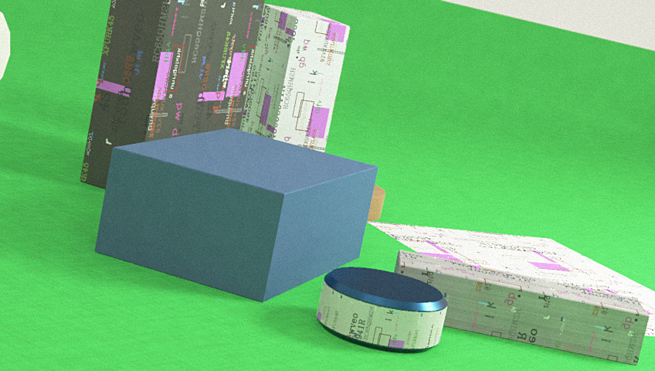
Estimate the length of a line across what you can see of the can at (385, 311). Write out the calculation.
True size ≈ 8.3 cm
Edges: (319, 296), (442, 324)
Size in the image = sqrt((442 - 319)^2 + (324 - 296)^2) = 126 px
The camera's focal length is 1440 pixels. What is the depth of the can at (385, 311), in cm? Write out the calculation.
Distance = focal length * true size / size in the image = 1440 * 8.3 / 126 = 94.9 cm
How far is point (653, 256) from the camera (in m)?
1.45
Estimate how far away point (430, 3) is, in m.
5.94
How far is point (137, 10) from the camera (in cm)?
121.6
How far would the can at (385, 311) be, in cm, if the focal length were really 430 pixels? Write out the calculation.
Distance = focal length * true size / size in the image = 430 * 8.3 / 126 = 28.3 cm
